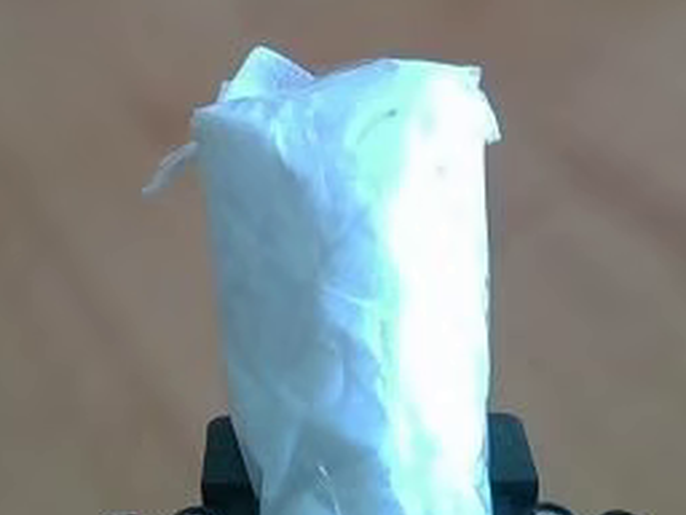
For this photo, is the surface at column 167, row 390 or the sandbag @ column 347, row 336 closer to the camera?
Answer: the sandbag @ column 347, row 336
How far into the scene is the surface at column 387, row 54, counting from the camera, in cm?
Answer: about 34.1 centimeters
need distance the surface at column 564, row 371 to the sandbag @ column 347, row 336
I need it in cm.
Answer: about 14.0 centimeters
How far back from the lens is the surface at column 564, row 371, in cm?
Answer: about 27.9 centimeters
